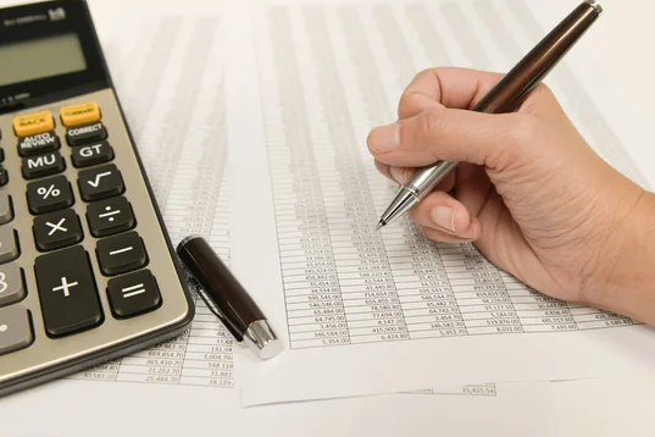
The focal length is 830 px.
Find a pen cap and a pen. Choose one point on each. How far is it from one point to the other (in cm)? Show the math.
Pen cap: pixel (228, 297), depth ≈ 28.2 cm
Pen: pixel (503, 99), depth ≈ 29.0 cm
Difference in the image plane ≈ 11.6 cm
Depth difference = 29.0 − 28.2 = 0.8 cm
Total distance = √(difference in the image plane² + depth difference²) = √(11.6² + 0.8²) = 11.6 cm
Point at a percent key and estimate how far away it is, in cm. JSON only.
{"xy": [49, 194], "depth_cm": 29.6}
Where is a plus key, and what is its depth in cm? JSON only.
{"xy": [67, 292], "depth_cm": 27.0}
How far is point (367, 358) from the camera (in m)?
0.274
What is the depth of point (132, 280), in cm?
27.4
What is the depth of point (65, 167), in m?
0.310
